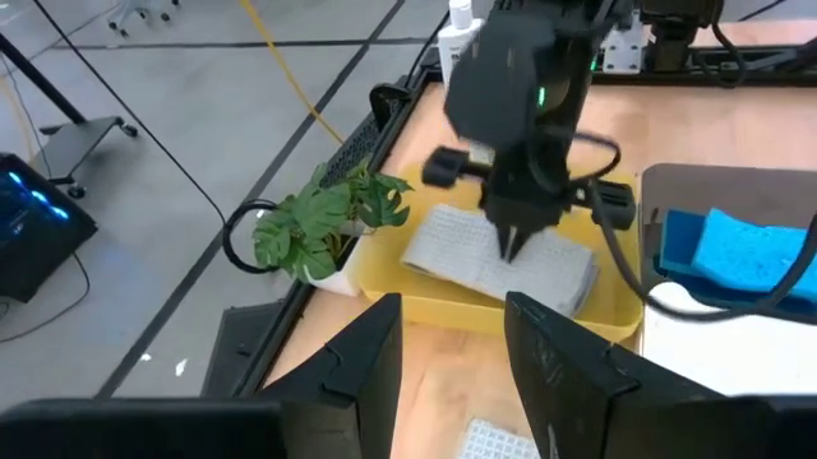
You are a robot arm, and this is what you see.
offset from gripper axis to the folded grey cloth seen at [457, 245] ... 4 cm right, 10 cm down
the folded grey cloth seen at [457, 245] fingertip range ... 32 cm
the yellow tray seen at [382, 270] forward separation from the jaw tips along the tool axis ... 32 cm
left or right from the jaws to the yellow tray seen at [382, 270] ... Left
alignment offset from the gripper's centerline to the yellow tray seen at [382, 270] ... 4 cm left, 14 cm down
